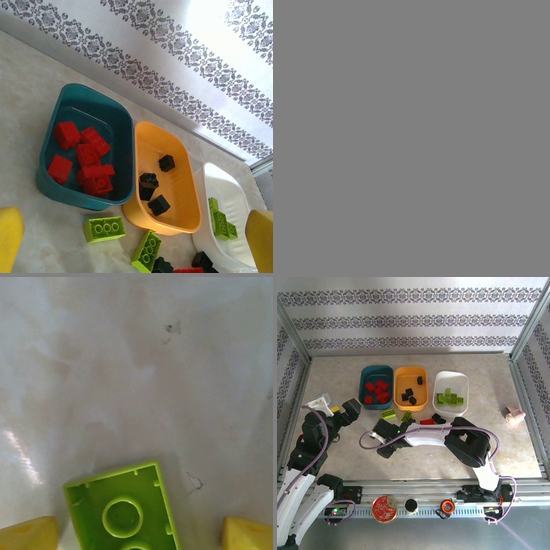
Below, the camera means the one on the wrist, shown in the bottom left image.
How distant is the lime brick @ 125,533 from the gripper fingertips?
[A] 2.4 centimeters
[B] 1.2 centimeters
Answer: B
